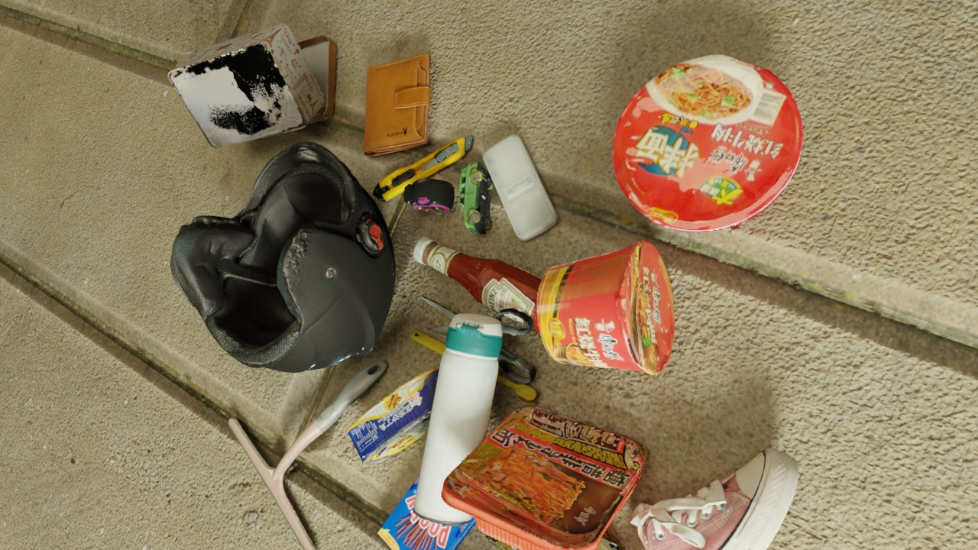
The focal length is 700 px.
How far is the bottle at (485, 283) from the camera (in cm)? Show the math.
Edges: (413, 252), (535, 302)
Physical size parallel to the image plane: about 15.9 cm
Size in pixels = sqrt((535 - 413)^2 + (302 - 252)^2) = 132 px
Depth = focal length * physical size / size in pixels = 700 * 15.9 / 132 = 84.3 cm
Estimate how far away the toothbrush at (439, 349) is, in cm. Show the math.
Edges: (410, 334), (536, 398)
Physical size parallel to the image plane: about 17.1 cm
Size in pixels = sqrt((536 - 410)^2 + (398 - 334)^2) = 141 px
Depth = focal length * physical size / size in pixels = 700 * 17.1 / 141 = 84.9 cm
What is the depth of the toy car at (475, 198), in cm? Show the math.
Edges: (475, 162), (474, 233)
Physical size parallel to the image plane: about 9.0 cm
Size in pixels = sqrt((475 - 474)^2 + (233 - 162)^2) = 71 px
Depth = focal length * physical size / size in pixels = 700 * 9.0 / 71 = 88.7 cm
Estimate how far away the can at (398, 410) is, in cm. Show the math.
Edges: (349, 437), (437, 370)
Physical size parallel to the image plane: about 13.4 cm
Size in pixels = sqrt((437 - 349)^2 + (437 - 370)^2) = 111 px
Depth = focal length * physical size / size in pixels = 700 * 13.4 / 111 = 84.5 cm
